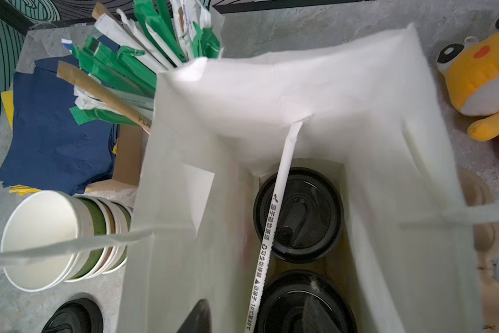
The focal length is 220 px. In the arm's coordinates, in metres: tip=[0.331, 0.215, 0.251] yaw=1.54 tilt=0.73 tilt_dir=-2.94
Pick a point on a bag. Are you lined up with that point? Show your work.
Bag: pixel (238, 92)
Spot straight below the gripper: (277, 274)
Gap right in the picture ≈ -0.007 m
Gap up in the picture ≈ 0.097 m
Picture right, in the arm's axes = (cos(yaw), sin(yaw)) = (cos(1.54), sin(1.54)) = (0.031, 1.000)
Picture up, in the arm's axes = (-sin(yaw), cos(yaw)) = (-1.000, 0.031)
Move = gap right · picture right + gap up · picture up = -0.007 · (0.031, 1.000) + 0.097 · (-1.000, 0.031) = (-0.097, -0.004) m
Goal = tip + move = (0.331, 0.215) + (-0.097, -0.004) = (0.234, 0.211) m
Length of the move = √((-0.097)² + (-0.004)²) = 0.097 m
Lined up (within 0.02 m)? 0.097 ≥ 0.02, so no
